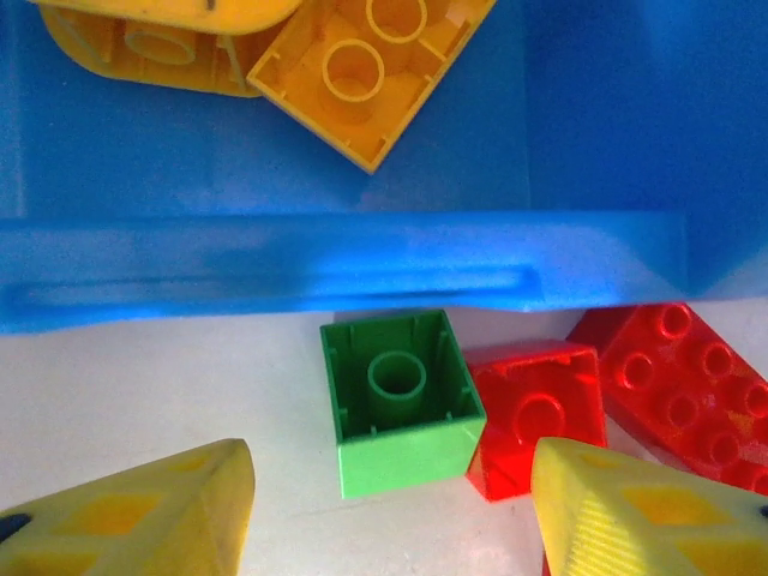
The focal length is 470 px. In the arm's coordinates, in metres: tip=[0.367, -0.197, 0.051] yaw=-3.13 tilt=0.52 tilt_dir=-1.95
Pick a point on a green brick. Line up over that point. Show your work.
Green brick: at (402, 402)
Where the gripper would land: (388, 457)
Gap right in the picture ≈ 0.004 m
Gap up in the picture ≈ 0.010 m
Picture right, in the arm's axes = (cos(yaw), sin(yaw)) = (cos(-3.13), sin(-3.13)) = (-1.000, -0.012)
Picture up, in the arm's axes = (-sin(yaw), cos(yaw)) = (0.012, -1.000)
Move = gap right * picture right + gap up * picture up = 0.004 * (-1.000, -0.012) + 0.010 * (0.012, -1.000) = (-0.004, -0.010) m
New position = tip + move = (0.367, -0.197) + (-0.004, -0.010) = (0.363, -0.207) m
Distance to move = sqrt((-0.004)^2 + (-0.010)^2) = 0.011 m
Lined up before the move (within 0.02 m)? 0.011 < 0.02, so yes
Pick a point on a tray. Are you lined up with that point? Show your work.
Tray: at (299, 270)
Where the gripper would land: (388, 457)
Gap right in the picture ≈ -0.018 m
Gap up in the picture ≈ 0.037 m
Picture right, in the arm's axes = (cos(yaw), sin(yaw)) = (cos(-3.13), sin(-3.13)) = (-1.000, -0.012)
Picture up, in the arm's axes = (-sin(yaw), cos(yaw)) = (0.012, -1.000)
Move = gap right * picture right + gap up * picture up = -0.018 * (-1.000, -0.012) + 0.037 * (0.012, -1.000) = (0.018, -0.037) m
New position = tip + move = (0.367, -0.197) + (0.018, -0.037) = (0.385, -0.234) m
Distance to move = sqrt(0.018^2 + (-0.037)^2) = 0.041 m
Lined up (within 0.02 m)? 0.041 >= 0.02, so no
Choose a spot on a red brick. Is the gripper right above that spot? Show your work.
Red brick: at (534, 415)
Where the gripper would land: (388, 457)
Gap right in the picture ≈ 0.036 m
Gap up in the picture ≈ 0.006 m
Picture right, in the arm's axes = (cos(yaw), sin(yaw)) = (cos(-3.13), sin(-3.13)) = (-1.000, -0.012)
Picture up, in the arm's axes = (-sin(yaw), cos(yaw)) = (0.012, -1.000)
Move = gap right * picture right + gap up * picture up = 0.036 * (-1.000, -0.012) + 0.006 * (0.012, -1.000) = (-0.036, -0.006) m
New position = tip + move = (0.367, -0.197) + (-0.036, -0.006) = (0.331, -0.203) m
Distance to move = sqrt((-0.036)^2 + (-0.006)^2) = 0.036 m
Lined up (within 0.02 m)? 0.036 >= 0.02, so no
